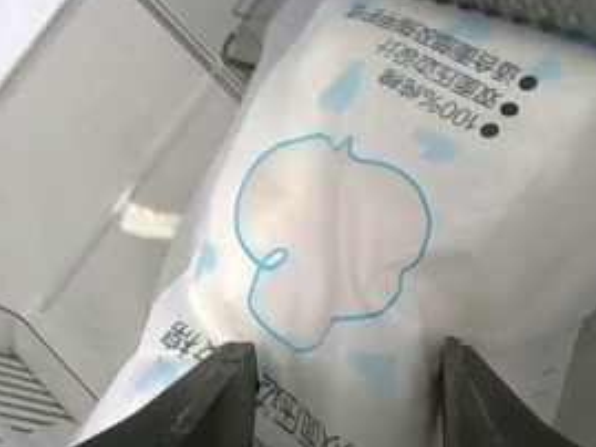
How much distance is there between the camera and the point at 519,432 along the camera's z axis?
0.100 m

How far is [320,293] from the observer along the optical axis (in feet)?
0.461

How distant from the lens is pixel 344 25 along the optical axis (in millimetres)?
155

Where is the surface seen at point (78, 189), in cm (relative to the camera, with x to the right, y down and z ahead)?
(-5.6, -0.9, 23.3)

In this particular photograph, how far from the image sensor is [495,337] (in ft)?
0.448

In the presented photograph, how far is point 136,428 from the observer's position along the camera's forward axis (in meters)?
0.105

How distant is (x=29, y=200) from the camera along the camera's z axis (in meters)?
0.222

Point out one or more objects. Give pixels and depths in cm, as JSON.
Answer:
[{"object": "white-blue sachet", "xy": [388, 171], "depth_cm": 14.1}]

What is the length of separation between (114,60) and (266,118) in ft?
0.252

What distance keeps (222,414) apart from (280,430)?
22 millimetres

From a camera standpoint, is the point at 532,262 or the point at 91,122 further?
the point at 91,122

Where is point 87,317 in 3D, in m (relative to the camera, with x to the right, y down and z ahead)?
(-0.069, 0.031, 0.292)

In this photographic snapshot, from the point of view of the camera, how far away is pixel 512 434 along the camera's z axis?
99 millimetres

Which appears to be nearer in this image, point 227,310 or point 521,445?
point 521,445

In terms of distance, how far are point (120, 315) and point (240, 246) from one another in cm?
14.6

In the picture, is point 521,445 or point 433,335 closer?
point 521,445

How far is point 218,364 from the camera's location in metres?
0.135

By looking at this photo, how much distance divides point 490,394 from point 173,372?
58 millimetres
